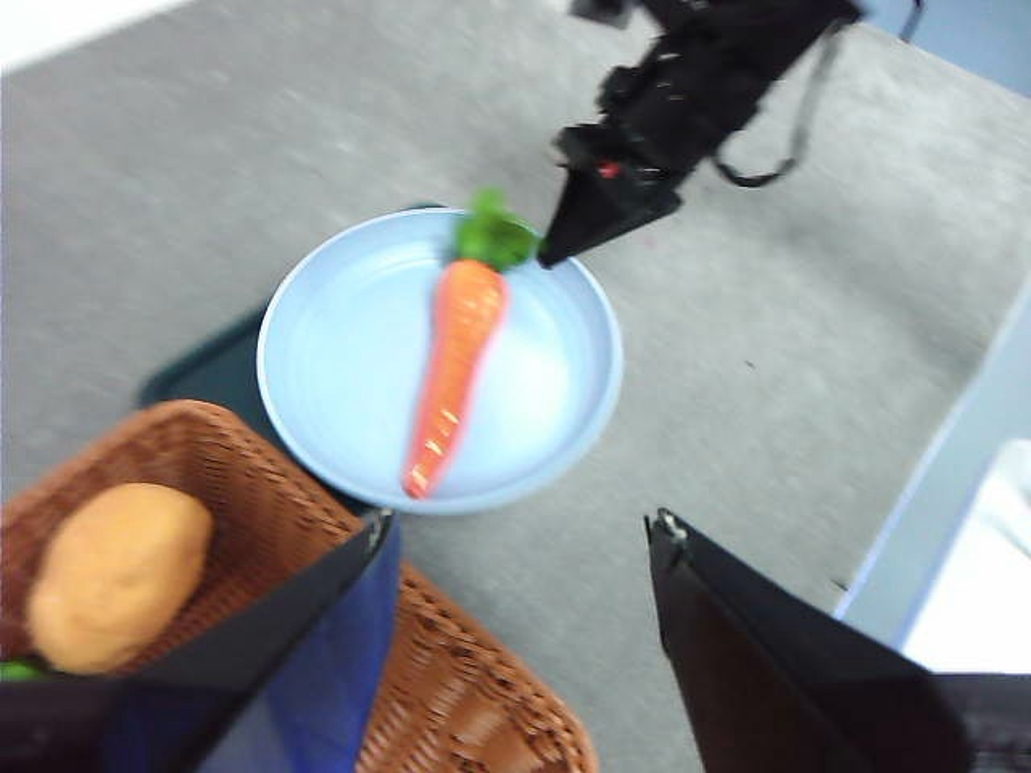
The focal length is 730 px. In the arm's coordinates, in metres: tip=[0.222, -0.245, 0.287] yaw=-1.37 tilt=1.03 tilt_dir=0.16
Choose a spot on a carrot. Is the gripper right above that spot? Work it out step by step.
Carrot: at (456, 363)
Spot straight below the gripper: below the picture
Offset right in the picture ~ -0.028 m
Offset up in the picture ~ 0.232 m
Picture right, in the arm's axes = (cos(yaw), sin(yaw)) = (cos(-1.37), sin(-1.37)) = (0.199, -0.980)
Picture up, in the arm's axes = (-sin(yaw), cos(yaw)) = (0.980, 0.199)
Move = offset right * picture right + offset up * picture up = -0.028 * (0.199, -0.980) + 0.232 * (0.980, 0.199) = (0.222, 0.074) m
Target = tip + move = (0.222, -0.245) + (0.222, 0.074) = (0.444, -0.171) m
Length of the move = sqrt(0.222**2 + 0.074**2) = 0.234 m
Lined up (within 0.02 m)? 0.234 >= 0.02, so no
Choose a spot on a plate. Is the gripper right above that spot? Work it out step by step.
Plate: at (548, 403)
Spot straight below the gripper: below the picture
Offset right in the picture ~ 0.031 m
Offset up in the picture ~ 0.227 m
Picture right, in the arm's axes = (cos(yaw), sin(yaw)) = (cos(-1.37), sin(-1.37)) = (0.199, -0.980)
Picture up, in the arm's axes = (-sin(yaw), cos(yaw)) = (0.980, 0.199)
Move = offset right * picture right + offset up * picture up = 0.031 * (0.199, -0.980) + 0.227 * (0.980, 0.199) = (0.229, 0.015) m
Target = tip + move = (0.222, -0.245) + (0.229, 0.015) = (0.451, -0.230) m
Length of the move = sqrt(0.229**2 + 0.015**2) = 0.229 m
Lined up (within 0.02 m)? 0.229 >= 0.02, so no
